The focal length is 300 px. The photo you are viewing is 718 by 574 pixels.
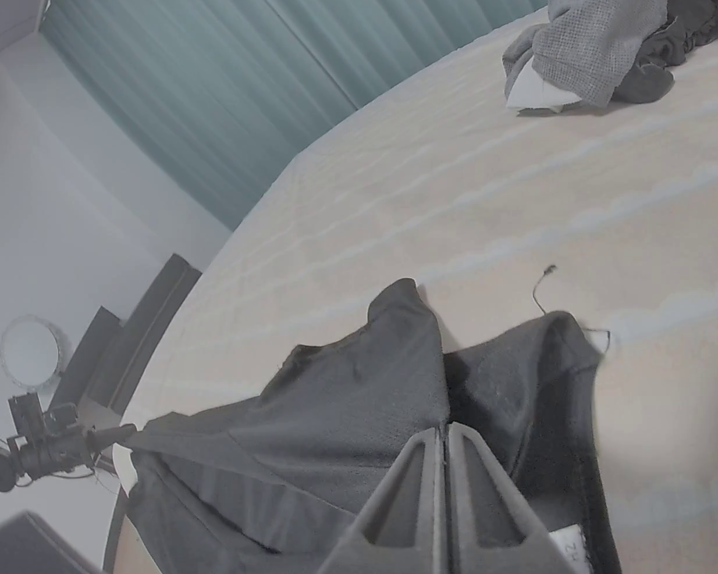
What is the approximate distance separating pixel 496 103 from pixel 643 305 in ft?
1.145

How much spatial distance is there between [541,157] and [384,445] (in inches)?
9.40

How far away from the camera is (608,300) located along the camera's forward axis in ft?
0.365

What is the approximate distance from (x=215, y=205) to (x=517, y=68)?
263.2 cm

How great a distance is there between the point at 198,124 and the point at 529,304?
2374 mm

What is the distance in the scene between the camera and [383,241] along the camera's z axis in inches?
11.63

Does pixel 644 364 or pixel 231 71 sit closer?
pixel 644 364

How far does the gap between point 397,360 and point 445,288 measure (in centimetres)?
6.3

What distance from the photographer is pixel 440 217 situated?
25.2cm

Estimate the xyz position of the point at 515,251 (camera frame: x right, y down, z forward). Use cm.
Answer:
(9.8, -2.2, 17.1)

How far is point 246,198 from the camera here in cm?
230.2

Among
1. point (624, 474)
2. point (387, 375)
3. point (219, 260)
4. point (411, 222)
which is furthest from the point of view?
point (219, 260)

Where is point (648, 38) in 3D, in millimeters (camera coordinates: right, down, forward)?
(239, -226, 133)

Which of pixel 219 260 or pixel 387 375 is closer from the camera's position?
pixel 387 375

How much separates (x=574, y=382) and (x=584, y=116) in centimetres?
24.6

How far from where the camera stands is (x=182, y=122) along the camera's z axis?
6.145 feet

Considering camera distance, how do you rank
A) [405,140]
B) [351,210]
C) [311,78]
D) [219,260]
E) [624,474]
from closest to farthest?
[624,474], [351,210], [405,140], [219,260], [311,78]

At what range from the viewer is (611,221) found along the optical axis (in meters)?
0.130

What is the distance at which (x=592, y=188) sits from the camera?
152 millimetres

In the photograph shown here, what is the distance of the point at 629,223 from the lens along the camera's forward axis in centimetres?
12.0

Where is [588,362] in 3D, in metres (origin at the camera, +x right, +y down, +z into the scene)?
(0.092, 0.033, 0.099)

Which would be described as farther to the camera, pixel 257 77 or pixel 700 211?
pixel 257 77

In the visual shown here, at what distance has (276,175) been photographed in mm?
2050
